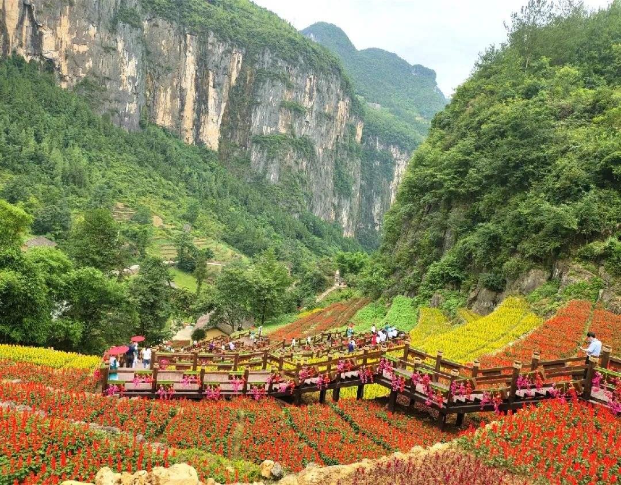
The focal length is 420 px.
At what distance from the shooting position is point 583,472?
6438 mm

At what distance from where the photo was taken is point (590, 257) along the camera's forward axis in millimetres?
19094

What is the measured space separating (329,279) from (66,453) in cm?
5467

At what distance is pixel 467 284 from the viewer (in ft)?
81.6

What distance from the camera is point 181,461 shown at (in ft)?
22.2

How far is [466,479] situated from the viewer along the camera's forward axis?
603cm

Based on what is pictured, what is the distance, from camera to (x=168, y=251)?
2640 inches

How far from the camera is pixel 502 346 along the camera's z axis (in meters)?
14.7

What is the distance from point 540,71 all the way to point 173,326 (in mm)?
39884

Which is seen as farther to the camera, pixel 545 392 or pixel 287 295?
pixel 287 295

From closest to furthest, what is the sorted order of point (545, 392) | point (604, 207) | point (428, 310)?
1. point (545, 392)
2. point (604, 207)
3. point (428, 310)

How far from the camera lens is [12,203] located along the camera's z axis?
54188mm

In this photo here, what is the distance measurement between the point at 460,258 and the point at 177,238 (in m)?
52.2

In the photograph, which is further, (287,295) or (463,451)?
(287,295)

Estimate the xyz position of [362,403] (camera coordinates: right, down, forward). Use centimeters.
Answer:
(137, 423, 1097)

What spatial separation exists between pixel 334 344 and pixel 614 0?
49.0m

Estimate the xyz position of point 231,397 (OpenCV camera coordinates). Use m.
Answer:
(-2.08, 4.09, 11.00)

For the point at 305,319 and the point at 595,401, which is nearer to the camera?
the point at 595,401

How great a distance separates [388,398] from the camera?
36.8 ft

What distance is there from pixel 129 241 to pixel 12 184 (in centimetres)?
1743

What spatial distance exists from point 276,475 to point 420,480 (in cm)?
242

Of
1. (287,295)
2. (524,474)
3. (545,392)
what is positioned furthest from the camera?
(287,295)

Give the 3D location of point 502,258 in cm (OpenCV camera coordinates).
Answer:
(1057, 85, 2294)
